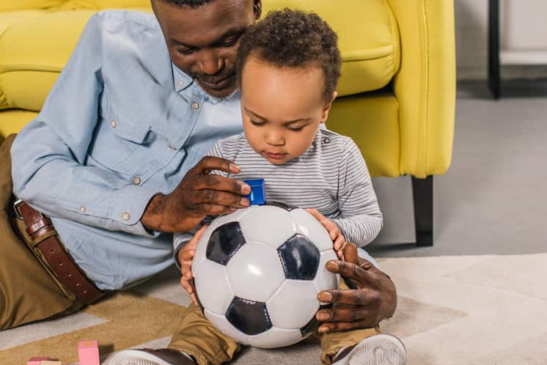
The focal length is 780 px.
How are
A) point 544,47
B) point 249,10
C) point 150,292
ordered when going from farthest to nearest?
point 544,47 > point 150,292 > point 249,10

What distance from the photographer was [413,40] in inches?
71.2

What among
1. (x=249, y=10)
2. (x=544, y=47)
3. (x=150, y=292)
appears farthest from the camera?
(x=544, y=47)

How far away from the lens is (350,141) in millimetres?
1434

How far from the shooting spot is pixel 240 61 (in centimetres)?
131

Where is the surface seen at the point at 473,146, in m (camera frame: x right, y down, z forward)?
(0.71, -0.13, 2.79)

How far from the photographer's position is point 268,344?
1259 mm

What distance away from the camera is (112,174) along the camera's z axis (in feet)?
5.06

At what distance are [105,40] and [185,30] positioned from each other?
0.28m

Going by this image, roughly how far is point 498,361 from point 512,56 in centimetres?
220

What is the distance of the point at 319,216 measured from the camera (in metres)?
1.32

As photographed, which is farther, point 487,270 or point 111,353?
point 487,270

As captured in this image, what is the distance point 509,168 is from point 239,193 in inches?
58.4

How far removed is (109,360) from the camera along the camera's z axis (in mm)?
1331

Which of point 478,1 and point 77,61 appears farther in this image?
point 478,1

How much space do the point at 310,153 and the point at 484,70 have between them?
247cm

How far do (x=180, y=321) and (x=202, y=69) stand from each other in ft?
1.74

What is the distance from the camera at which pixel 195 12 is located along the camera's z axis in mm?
1297

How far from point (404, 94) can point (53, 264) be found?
2.93ft

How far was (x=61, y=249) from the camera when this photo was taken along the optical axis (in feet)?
4.99

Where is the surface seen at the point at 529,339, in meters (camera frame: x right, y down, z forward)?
(0.47, 0.29, 1.47)

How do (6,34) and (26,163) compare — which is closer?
(26,163)

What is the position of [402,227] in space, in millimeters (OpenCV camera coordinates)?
(348, 121, 2118)
